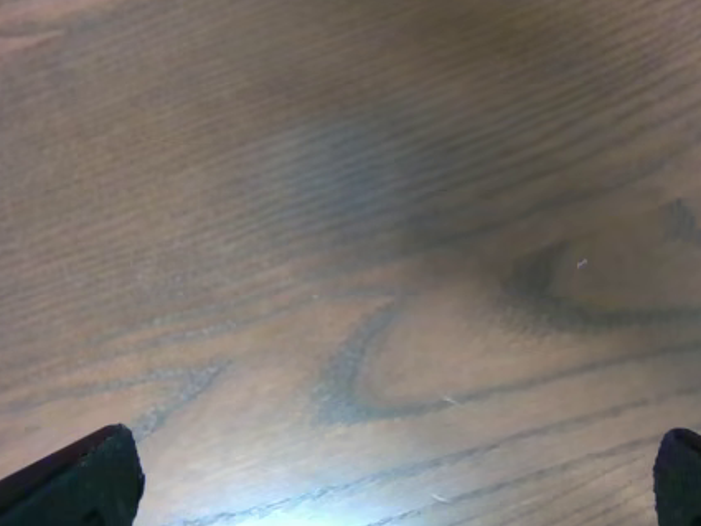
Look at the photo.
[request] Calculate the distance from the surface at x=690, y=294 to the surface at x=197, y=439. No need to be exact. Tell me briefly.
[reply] The surface at x=690, y=294 and the surface at x=197, y=439 are 22 centimetres apart.
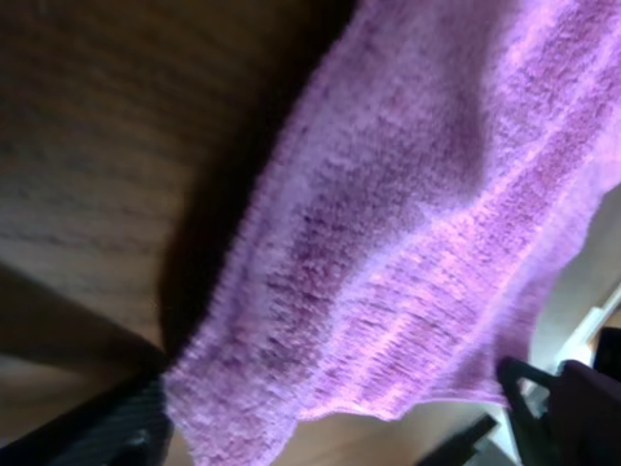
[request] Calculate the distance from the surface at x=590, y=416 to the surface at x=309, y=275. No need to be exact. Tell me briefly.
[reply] The surface at x=590, y=416 and the surface at x=309, y=275 are 6 centimetres apart.
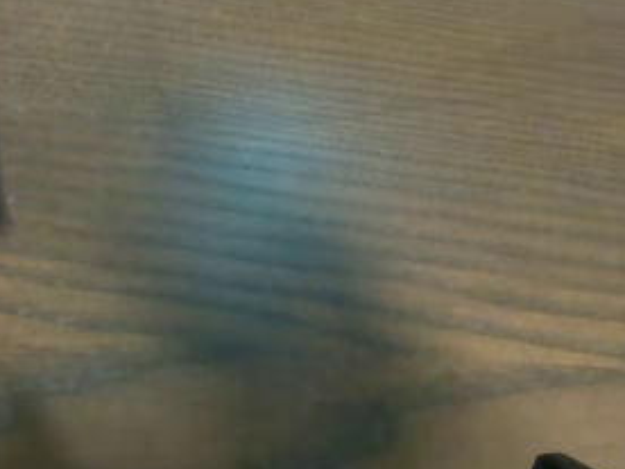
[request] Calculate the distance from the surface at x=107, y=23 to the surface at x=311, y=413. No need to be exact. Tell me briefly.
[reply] The surface at x=107, y=23 and the surface at x=311, y=413 are 13 centimetres apart.
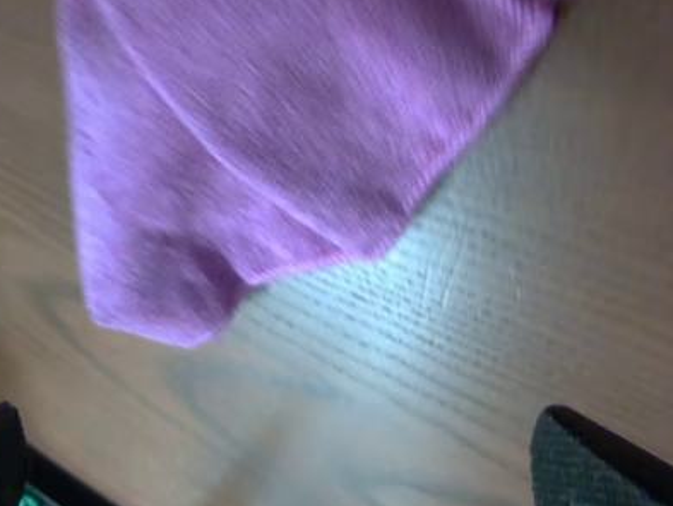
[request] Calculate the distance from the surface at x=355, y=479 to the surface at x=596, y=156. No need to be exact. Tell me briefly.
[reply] The surface at x=355, y=479 and the surface at x=596, y=156 are 17 centimetres apart.
